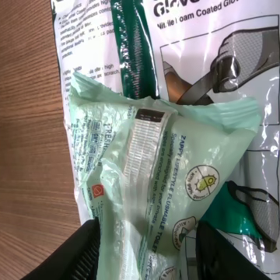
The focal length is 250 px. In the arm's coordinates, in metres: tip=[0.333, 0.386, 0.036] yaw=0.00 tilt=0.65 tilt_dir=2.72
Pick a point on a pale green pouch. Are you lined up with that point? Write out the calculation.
Pale green pouch: pixel (158, 186)
Where the gripper would land if lowered vertically: (147, 231)
Gap right in the picture: about 0.005 m
Gap up in the picture: about 0.019 m
Picture right, in the arm's axes = (cos(yaw), sin(yaw)) = (cos(0.00), sin(0.00)) = (1.000, 0.000)
Picture up, in the arm's axes = (-sin(yaw), cos(yaw)) = (0.000, 1.000)
Move = gap right * picture right + gap up * picture up = 0.005 * (1.000, 0.000) + 0.019 * (0.000, 1.000) = (0.005, 0.019) m
New position = tip + move = (0.333, 0.386) + (0.005, 0.019) = (0.338, 0.405) m
Distance to move = sqrt(0.005^2 + 0.019^2) = 0.01965 m
Lined up (within 0.02 m)? 0.01965 < 0.02, so yes
